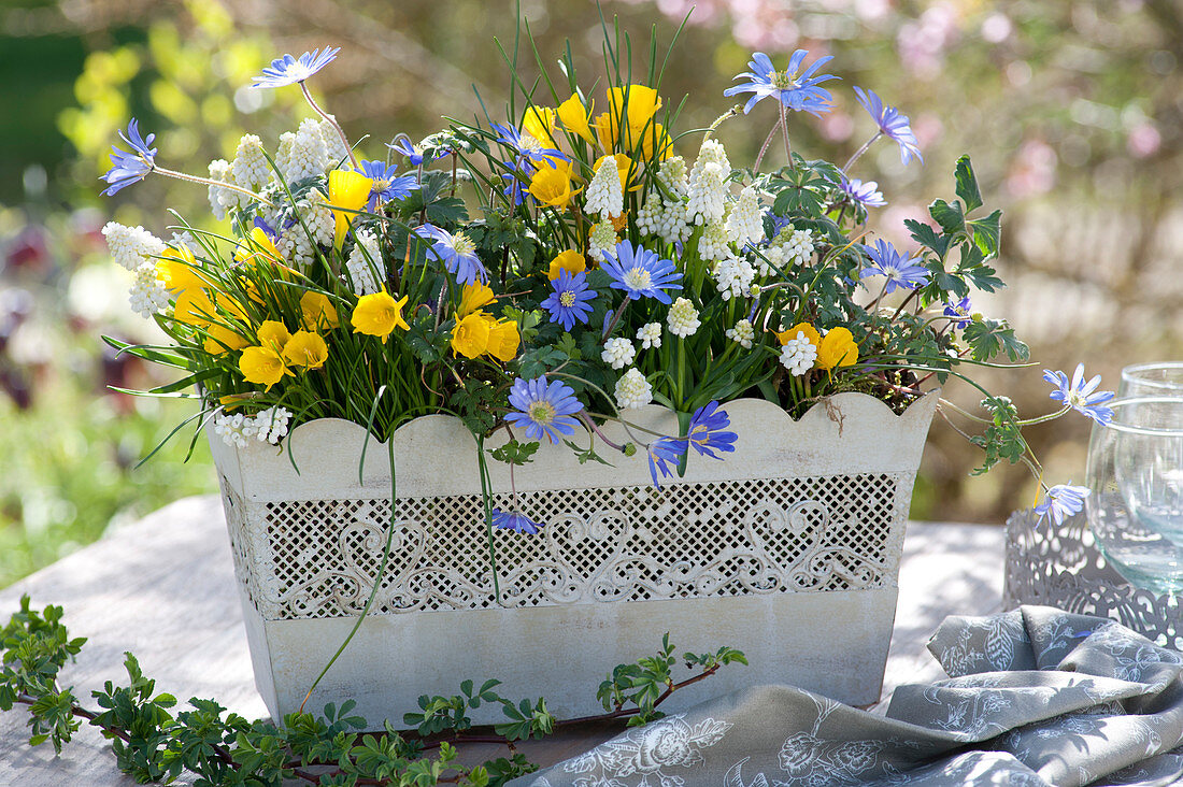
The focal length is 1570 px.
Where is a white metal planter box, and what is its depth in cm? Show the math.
Pixel: (583, 571)
Edge pixels: (240, 576), (902, 541)
Apparent size = √((902 - 240)² + (576 - 541)²) = 663 px
Real size ≈ 36.9 cm
Distance = focal length × real size / apparent size = 1570 × 36.9 / 663 = 87.4 cm
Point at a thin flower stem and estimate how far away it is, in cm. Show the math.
Pixel: (212, 184)
Edge pixels: (153, 167), (274, 203)
Apparent size = √((274 - 153)² + (203 - 167)²) = 126 px
Real size ≈ 6.5 cm
Distance = focal length × real size / apparent size = 1570 × 6.5 / 126 = 81.0 cm
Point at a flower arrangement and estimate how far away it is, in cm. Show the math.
Pixel: (571, 272)
Edge pixels: (117, 258), (1103, 394)
Apparent size = √((1103 - 117)² + (394 - 258)²) = 995 px
Real size ≈ 53.3 cm
Distance = focal length × real size / apparent size = 1570 × 53.3 / 995 = 84.1 cm
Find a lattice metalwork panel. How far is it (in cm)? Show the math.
Pixel: (578, 544)
Edge pixels: (237, 559), (895, 526)
Apparent size = √((895 - 237)² + (559 - 526)²) = 659 px
Real size ≈ 36.6 cm
Distance = focal length × real size / apparent size = 1570 × 36.6 / 659 = 87.2 cm
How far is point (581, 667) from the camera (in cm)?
88.9
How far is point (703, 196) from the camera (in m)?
0.812
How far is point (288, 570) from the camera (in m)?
0.856
